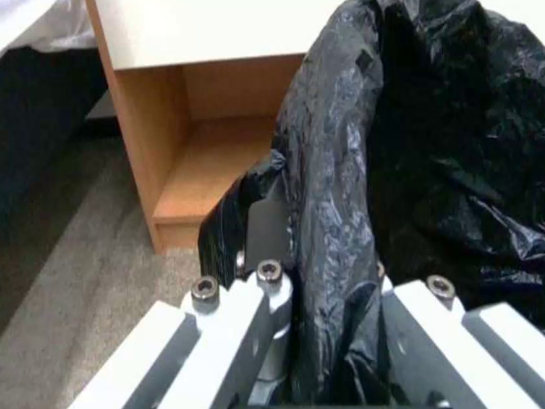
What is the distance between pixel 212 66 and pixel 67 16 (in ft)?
1.146

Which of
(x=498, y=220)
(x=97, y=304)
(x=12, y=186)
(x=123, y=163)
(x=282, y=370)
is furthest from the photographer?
(x=123, y=163)

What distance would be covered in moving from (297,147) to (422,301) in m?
0.061

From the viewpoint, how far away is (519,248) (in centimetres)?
19.5

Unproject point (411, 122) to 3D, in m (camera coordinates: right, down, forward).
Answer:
(0.078, -0.035, 0.179)

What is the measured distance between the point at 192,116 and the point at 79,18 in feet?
1.186

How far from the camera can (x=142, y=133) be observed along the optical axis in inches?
21.66

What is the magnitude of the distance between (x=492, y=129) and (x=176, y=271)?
53.0cm

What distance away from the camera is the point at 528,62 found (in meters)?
0.164

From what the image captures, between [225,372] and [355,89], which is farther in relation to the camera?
[355,89]

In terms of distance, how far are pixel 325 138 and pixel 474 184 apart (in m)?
0.146

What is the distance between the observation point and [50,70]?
1.577 ft

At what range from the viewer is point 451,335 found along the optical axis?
0.236 feet

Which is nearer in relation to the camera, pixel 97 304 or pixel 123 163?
pixel 97 304

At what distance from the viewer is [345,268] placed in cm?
8.8

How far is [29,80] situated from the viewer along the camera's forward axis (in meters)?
0.439

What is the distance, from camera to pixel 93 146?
907 mm

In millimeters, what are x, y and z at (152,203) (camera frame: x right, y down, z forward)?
(-221, -1, 584)

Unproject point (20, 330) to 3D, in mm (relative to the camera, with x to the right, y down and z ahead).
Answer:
(-424, 159, 530)

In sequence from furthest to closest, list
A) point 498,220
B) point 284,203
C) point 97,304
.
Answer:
1. point 97,304
2. point 498,220
3. point 284,203

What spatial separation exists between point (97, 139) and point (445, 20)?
0.985 m

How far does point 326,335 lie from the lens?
8.4 cm

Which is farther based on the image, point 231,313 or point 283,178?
point 283,178
